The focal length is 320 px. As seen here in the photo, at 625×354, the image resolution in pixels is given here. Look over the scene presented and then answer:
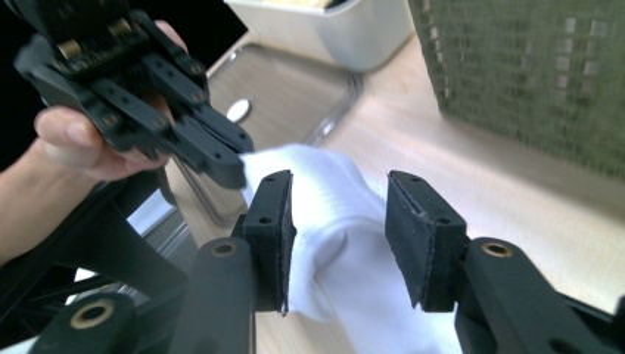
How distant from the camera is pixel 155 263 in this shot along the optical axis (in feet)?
1.660

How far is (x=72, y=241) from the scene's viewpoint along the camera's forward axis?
15.98 inches

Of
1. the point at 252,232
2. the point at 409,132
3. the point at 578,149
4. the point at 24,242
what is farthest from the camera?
the point at 24,242

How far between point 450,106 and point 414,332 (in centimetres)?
15.5

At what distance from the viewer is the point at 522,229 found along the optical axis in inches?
7.07

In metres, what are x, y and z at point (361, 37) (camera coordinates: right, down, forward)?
(0.045, -0.124, 0.287)

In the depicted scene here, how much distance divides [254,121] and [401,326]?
0.276 m

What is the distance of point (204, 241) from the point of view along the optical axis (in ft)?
1.009

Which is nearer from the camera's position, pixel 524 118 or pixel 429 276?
pixel 429 276

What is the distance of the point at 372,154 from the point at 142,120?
0.172 metres

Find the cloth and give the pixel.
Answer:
(332, 199)

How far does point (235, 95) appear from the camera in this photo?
441mm

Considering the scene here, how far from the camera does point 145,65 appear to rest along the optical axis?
0.586 ft

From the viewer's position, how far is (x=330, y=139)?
0.298m

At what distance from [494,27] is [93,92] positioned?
203 mm

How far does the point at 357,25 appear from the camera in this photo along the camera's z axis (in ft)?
0.906

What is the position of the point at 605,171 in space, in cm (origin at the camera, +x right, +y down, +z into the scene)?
(15.8, -0.2, 17.1)

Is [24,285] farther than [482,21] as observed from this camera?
Yes
